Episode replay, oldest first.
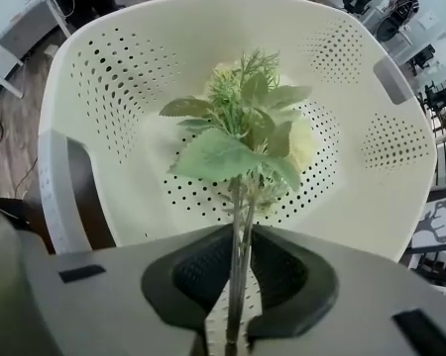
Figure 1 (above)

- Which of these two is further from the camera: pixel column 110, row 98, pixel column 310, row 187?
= pixel column 310, row 187
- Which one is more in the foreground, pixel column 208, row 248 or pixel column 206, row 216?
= pixel column 208, row 248
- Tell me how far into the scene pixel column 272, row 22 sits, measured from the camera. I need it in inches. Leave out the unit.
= 4.2
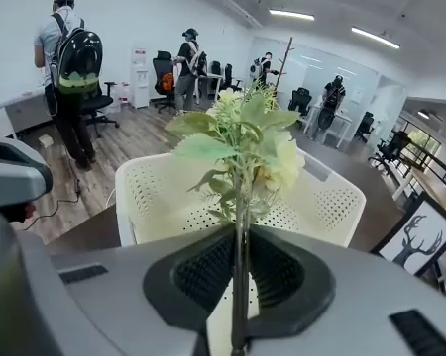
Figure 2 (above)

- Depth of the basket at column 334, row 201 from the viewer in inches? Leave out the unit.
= 10.7
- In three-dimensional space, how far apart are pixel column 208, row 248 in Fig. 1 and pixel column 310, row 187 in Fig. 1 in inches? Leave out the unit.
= 7.3
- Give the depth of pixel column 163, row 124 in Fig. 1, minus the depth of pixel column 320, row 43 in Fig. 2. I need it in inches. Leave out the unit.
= -96.1
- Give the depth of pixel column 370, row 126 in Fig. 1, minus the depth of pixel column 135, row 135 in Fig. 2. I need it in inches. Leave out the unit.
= -71.0
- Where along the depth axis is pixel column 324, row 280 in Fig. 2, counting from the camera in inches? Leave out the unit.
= 1.9
